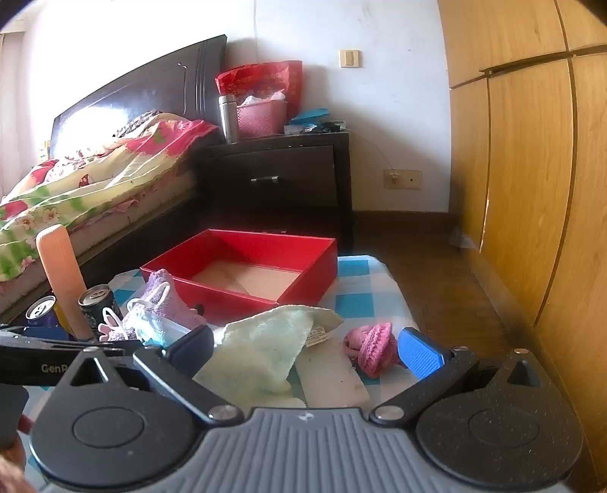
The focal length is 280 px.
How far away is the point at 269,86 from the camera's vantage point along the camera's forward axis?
3.364 ft

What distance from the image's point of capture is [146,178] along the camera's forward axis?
2.207 feet

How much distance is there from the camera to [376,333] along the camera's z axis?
0.270 meters

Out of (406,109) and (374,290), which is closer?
(374,290)

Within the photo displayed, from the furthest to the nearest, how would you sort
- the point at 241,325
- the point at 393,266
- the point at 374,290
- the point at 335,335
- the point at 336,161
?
the point at 393,266 > the point at 336,161 > the point at 374,290 > the point at 335,335 > the point at 241,325

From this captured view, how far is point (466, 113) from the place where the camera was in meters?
0.799

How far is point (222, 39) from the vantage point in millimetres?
947

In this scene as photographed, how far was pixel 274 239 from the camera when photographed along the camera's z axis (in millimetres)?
491

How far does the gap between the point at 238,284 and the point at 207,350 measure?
14.16 inches

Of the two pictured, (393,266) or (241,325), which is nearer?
(241,325)

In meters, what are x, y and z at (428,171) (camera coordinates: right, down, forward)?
(0.534, -0.406, 1.121)

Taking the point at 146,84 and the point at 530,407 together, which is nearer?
the point at 530,407

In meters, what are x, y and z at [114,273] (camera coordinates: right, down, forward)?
(-0.475, 0.023, 0.582)

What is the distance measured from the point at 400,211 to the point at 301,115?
0.609 meters

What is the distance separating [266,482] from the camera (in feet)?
0.118

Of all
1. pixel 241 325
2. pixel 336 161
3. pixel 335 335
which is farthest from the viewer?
pixel 336 161

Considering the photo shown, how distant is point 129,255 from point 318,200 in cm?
58.2

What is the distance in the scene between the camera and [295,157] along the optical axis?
2.705 feet

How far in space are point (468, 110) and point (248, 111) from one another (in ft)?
2.659

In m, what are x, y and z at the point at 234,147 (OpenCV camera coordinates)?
(-0.237, -0.380, 0.851)

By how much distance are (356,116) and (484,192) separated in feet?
2.069

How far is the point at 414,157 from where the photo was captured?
1.110 meters

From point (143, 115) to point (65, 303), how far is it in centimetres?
111.3
